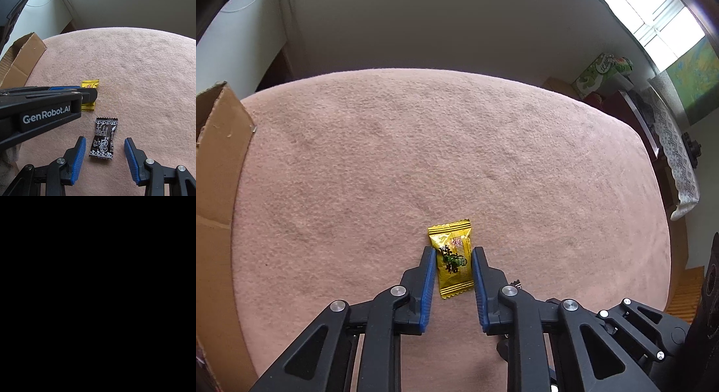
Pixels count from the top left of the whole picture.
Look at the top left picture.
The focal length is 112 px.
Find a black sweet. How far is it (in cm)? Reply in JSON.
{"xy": [104, 138], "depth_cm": 14.2}
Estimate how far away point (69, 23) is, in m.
0.55
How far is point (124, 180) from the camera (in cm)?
13.2
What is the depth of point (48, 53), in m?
0.26
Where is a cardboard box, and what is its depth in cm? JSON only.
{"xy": [20, 59], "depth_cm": 18.7}
